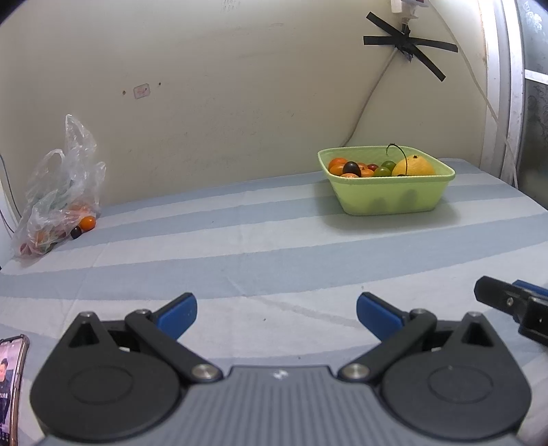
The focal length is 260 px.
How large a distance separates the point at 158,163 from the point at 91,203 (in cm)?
15.9

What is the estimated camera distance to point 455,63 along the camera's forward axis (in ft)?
1.134

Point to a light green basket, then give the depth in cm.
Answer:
(390, 199), 27.2 cm

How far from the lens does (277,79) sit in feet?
1.235

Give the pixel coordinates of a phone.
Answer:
(12, 388)

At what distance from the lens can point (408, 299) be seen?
0.183 metres

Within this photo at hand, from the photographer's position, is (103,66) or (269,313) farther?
(103,66)

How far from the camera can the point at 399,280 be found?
0.660 ft

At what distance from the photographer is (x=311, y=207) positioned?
332 millimetres

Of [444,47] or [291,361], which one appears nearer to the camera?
[291,361]

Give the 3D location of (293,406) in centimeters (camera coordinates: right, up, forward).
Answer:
(0.3, -4.0, 5.0)

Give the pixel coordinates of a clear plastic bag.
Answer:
(58,192)

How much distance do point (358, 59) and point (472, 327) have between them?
0.454 meters

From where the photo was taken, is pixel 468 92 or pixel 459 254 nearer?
pixel 459 254

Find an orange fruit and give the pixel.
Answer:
[87,222]

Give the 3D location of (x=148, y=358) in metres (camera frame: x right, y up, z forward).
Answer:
(-0.039, -0.036, 0.062)

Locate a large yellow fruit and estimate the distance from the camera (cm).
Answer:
[416,166], 27.7 cm

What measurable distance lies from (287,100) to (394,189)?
0.256m

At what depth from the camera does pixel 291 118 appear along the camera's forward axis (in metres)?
0.417

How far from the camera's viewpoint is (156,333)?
0.077 meters

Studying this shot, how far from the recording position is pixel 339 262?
23.1 cm

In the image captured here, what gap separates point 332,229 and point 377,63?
336 millimetres
